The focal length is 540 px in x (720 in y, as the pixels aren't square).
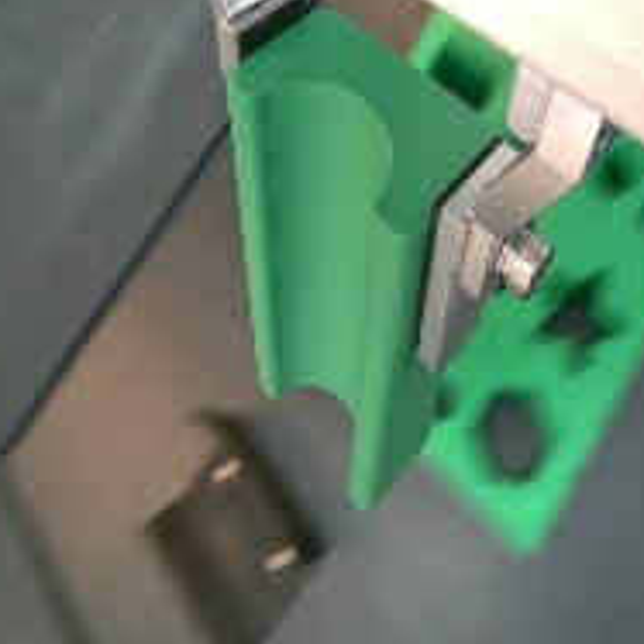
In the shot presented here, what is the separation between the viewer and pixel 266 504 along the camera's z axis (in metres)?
0.425

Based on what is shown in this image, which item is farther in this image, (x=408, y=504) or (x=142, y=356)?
(x=142, y=356)

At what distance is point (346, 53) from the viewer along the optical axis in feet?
0.432

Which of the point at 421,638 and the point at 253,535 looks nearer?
the point at 421,638

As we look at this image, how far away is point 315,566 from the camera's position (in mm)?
440

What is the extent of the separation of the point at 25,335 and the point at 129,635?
240 mm

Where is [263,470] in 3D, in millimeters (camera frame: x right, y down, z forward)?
(-48, 92, 443)

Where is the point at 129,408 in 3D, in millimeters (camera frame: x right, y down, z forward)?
(-187, 63, 520)

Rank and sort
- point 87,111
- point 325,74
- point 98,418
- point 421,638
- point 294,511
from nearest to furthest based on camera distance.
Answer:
point 325,74 → point 421,638 → point 294,511 → point 87,111 → point 98,418

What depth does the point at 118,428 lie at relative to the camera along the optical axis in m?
0.520

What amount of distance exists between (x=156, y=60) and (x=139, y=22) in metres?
0.027

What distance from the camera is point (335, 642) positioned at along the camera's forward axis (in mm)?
428

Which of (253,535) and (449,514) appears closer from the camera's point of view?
(449,514)

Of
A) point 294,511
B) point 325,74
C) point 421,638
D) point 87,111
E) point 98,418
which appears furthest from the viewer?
point 98,418

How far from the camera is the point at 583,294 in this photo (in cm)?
36.5

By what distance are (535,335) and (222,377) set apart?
27.2 cm

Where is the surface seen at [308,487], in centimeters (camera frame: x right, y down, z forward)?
(-1.2, 10.6, 45.4)

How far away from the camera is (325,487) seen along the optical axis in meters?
0.450

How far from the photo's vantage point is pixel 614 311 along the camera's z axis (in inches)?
14.05

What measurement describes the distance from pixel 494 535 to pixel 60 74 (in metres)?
0.472

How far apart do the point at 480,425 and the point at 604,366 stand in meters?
0.086

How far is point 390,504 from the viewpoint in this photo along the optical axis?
431 millimetres

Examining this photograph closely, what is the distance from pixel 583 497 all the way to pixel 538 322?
10.7cm
